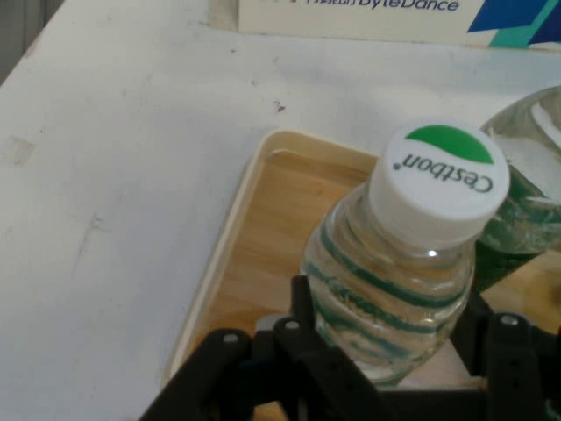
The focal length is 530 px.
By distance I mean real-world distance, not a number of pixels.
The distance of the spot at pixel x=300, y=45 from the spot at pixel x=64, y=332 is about eleven inches.
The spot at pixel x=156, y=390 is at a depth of twelve inches.
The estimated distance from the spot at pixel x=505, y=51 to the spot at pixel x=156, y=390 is fourteen inches.
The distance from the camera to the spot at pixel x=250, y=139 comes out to fifteen inches.
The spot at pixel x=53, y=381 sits twelve inches from the camera.
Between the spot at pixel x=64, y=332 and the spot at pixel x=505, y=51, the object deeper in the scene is the spot at pixel x=505, y=51.
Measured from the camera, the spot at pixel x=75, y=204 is thirteen inches away.
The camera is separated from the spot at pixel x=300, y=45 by sixteen inches.
